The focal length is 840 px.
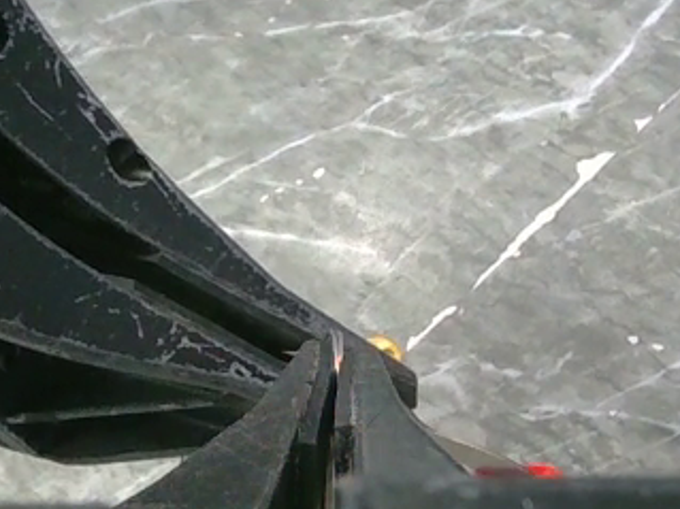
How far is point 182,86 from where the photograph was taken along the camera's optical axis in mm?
471

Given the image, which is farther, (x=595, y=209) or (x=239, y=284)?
(x=595, y=209)

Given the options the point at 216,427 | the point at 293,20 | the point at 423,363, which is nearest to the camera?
the point at 216,427

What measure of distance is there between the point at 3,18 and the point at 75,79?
1.6cm

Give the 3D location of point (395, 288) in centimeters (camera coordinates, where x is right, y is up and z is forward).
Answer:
(2.6, -1.6, 39.5)

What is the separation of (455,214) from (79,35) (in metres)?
0.25

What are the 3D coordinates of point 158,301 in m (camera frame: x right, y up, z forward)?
(-0.033, -0.009, 0.155)

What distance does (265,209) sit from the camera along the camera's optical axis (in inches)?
16.78

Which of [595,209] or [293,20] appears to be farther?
[293,20]

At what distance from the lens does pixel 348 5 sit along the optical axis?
1.576ft

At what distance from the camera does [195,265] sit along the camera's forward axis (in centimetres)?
15.9

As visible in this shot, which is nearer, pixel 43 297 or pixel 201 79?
pixel 43 297

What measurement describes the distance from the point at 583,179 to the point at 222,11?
0.23 m

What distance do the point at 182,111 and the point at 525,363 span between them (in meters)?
0.23

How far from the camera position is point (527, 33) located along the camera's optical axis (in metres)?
0.45

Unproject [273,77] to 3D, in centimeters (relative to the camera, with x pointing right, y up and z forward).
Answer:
(-3.6, 9.7, 46.4)

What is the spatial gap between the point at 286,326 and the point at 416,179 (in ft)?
0.87

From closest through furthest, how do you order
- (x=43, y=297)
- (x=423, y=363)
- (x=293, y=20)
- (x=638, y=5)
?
(x=43, y=297), (x=423, y=363), (x=638, y=5), (x=293, y=20)

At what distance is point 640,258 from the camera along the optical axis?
1.258ft

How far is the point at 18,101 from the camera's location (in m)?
0.14

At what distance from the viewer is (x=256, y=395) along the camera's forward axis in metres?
0.16

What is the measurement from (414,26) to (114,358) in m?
0.36

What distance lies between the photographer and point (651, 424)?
34.9 cm
